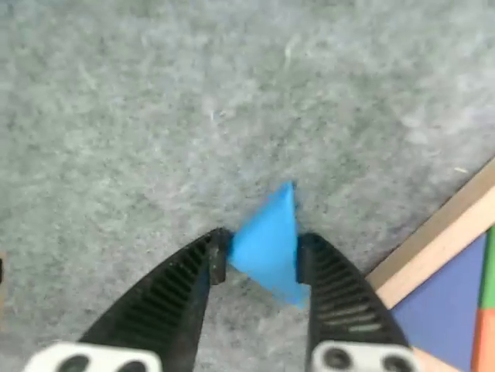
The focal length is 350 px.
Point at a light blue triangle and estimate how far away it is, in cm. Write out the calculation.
Position in the image: (271, 221)
Edges: (229, 253), (297, 244)
Apparent size = sqrt((297 - 229)**2 + (253 - 244)**2) = 69 px
Physical size ~ 2.4 cm
Distance from the camera = focal length * physical size / apparent size = 350 * 2.4 / 69 = 12.2 cm
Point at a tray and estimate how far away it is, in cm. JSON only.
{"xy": [433, 240], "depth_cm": 11.5}
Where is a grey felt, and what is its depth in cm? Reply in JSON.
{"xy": [155, 100], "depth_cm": 10.3}
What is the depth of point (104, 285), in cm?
13.9
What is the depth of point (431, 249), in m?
0.116
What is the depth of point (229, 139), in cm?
10.7
